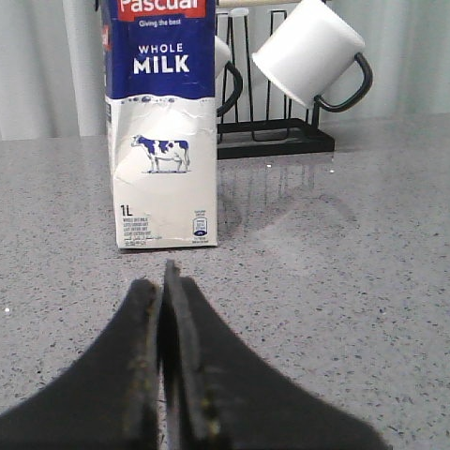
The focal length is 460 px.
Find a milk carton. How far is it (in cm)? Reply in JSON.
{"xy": [162, 130], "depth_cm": 30.7}
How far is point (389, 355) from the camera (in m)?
0.230
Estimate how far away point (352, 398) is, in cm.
20.6
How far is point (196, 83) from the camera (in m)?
0.295
